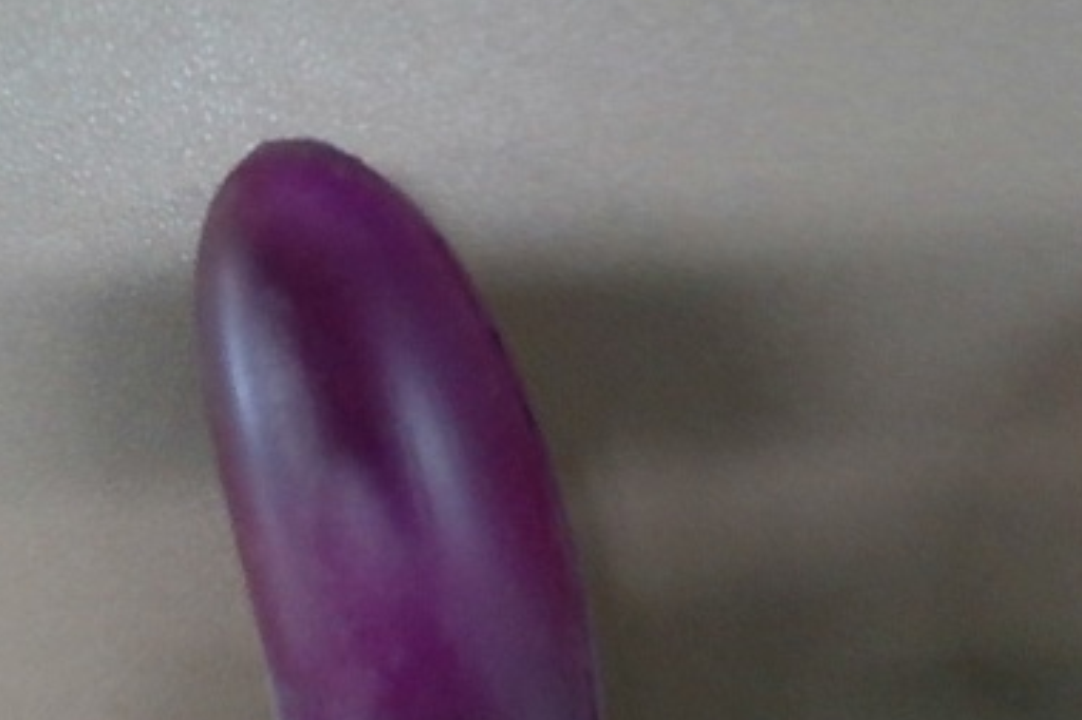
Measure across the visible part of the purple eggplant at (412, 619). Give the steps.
Physical span: about 3.9 cm
Edges: (265, 641), (583, 594)
Apparent span = sqrt((583 - 265)^2 + (641 - 594)^2) = 321 px
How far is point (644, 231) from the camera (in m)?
0.150
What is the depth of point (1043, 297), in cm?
15.0
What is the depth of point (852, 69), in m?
0.145
